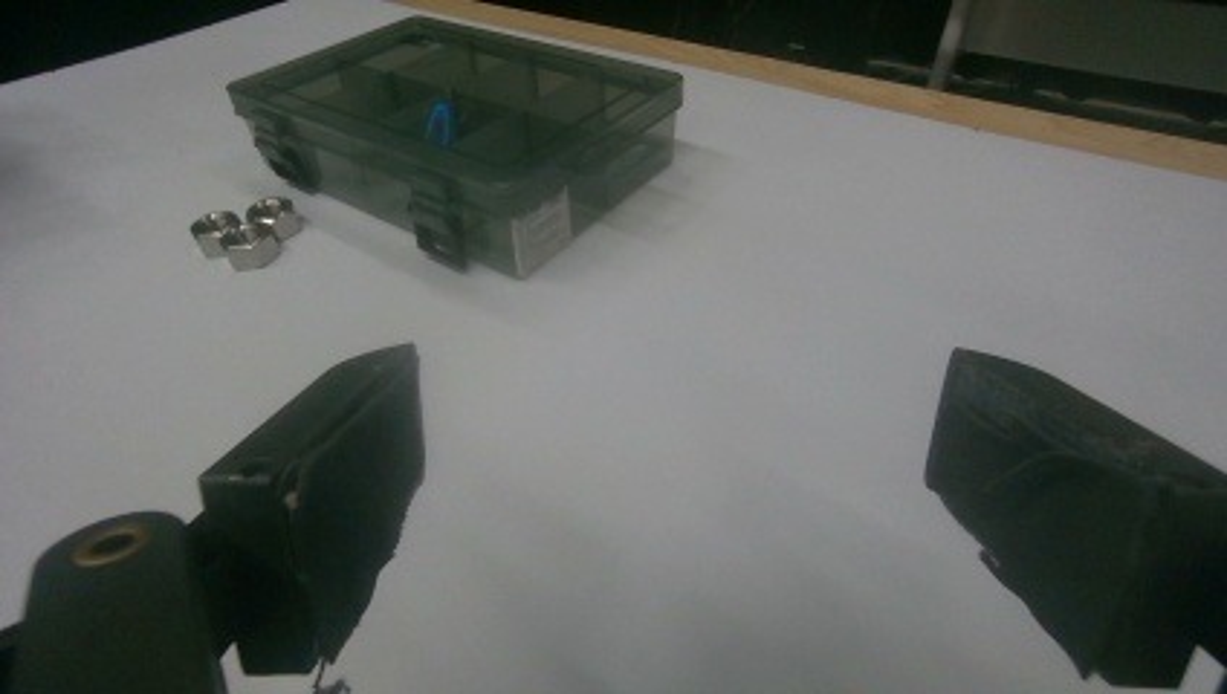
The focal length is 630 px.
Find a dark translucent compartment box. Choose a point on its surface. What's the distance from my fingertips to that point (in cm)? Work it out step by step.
Where the fingertips would meet: pixel (662, 382), depth ≈ 11.2 cm
Dark translucent compartment box: pixel (461, 111), depth ≈ 31.9 cm
Forward = object depth − fingertip depth = 31.9 − 11.2 = 20.7 cm
Right of the fingertips ≈ -8.5 cm
Down from the fingertips ≈ -12.6 cm
Distance = √(forward² + right² + down²) = √(20.7² + (-8.5)² + (-12.6)²) = 25.7 cm
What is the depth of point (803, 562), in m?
0.173
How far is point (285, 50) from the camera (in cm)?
49.6
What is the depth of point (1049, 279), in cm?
25.5
